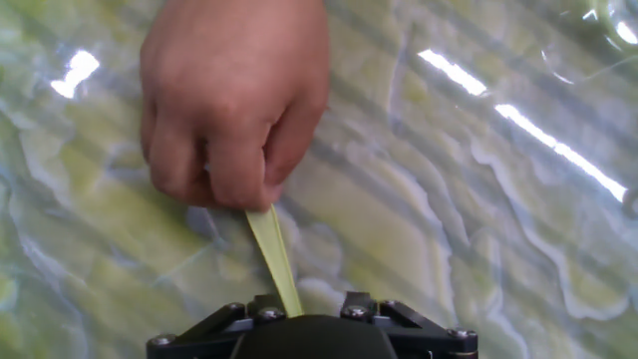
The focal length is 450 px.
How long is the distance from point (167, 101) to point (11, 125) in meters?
0.131

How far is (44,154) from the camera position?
26.8 centimetres

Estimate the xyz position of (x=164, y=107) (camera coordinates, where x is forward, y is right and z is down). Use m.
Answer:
(0.207, -0.072, -0.031)

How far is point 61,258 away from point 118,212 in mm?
41

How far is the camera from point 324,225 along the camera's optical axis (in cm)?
27.7

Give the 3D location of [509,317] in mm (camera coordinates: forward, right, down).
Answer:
(281, 116, 88)

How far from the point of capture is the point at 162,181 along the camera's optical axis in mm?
223

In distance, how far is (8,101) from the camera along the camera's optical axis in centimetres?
26.8

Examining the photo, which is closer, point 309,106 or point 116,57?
point 309,106

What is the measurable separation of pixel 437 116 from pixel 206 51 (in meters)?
0.153

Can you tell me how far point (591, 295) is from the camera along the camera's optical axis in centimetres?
28.5

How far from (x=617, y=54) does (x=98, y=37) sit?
33.3 cm

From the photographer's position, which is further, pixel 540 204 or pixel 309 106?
pixel 540 204

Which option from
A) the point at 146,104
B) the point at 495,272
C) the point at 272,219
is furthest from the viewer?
the point at 495,272

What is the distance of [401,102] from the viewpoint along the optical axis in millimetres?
286

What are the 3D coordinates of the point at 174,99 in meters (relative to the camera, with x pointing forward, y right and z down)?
(0.202, -0.066, -0.034)

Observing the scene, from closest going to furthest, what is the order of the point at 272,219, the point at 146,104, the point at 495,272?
the point at 146,104 → the point at 272,219 → the point at 495,272

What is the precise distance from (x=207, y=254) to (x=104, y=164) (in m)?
0.082

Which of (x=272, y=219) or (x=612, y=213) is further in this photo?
(x=612, y=213)

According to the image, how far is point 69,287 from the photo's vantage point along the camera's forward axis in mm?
263

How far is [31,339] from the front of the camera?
25.9 cm

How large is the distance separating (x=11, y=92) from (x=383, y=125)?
225mm

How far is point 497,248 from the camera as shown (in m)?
0.283
